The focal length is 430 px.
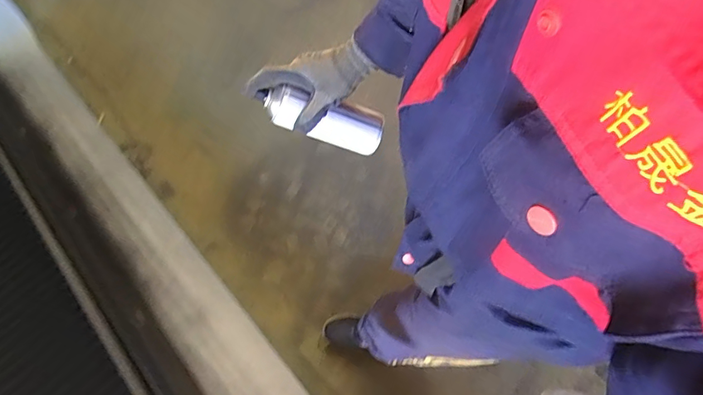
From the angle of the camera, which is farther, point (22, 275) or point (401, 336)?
point (22, 275)

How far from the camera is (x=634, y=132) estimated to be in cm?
17.0

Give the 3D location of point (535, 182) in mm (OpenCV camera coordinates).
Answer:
(91, -8, 212)

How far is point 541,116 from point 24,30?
2.467m

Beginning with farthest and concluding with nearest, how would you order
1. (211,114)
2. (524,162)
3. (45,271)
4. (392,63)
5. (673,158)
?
(211,114), (45,271), (392,63), (524,162), (673,158)

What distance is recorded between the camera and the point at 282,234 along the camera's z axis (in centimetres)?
147.4

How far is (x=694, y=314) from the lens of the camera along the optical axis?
17.2cm

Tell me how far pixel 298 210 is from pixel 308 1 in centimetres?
111.1

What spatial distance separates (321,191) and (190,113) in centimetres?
71.0

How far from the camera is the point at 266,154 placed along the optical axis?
1.609 metres

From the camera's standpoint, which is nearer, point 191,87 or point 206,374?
point 206,374

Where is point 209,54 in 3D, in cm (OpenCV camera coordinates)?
(-63.5, -64.2, 193.1)

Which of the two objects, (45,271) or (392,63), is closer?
(392,63)

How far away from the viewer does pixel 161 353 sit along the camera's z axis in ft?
3.923

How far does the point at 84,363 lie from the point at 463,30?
4.769 ft

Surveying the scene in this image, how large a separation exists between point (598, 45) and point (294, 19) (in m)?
2.043

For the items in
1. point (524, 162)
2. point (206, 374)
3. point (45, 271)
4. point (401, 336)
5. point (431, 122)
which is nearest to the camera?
point (524, 162)

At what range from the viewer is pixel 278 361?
1.339 m

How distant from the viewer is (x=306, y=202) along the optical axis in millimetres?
1526

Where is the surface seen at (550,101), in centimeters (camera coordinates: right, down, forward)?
(9.5, -4.6, 20.7)

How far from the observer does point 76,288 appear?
1.283 metres

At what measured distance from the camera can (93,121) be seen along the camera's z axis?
1740mm

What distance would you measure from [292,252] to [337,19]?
1.165 meters
